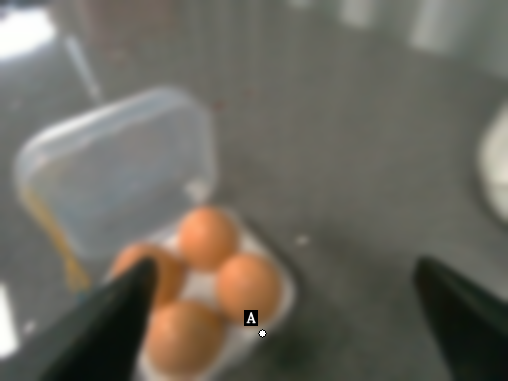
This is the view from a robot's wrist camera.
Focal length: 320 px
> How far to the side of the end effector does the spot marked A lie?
0.3 cm left.
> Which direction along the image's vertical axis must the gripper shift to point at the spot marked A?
Down.
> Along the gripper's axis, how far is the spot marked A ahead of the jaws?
4.3 cm.
